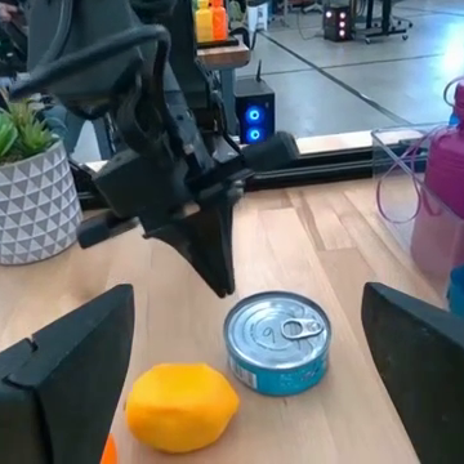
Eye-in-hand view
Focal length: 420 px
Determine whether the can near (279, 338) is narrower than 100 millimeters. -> yes
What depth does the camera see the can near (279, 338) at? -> 33.0 centimeters
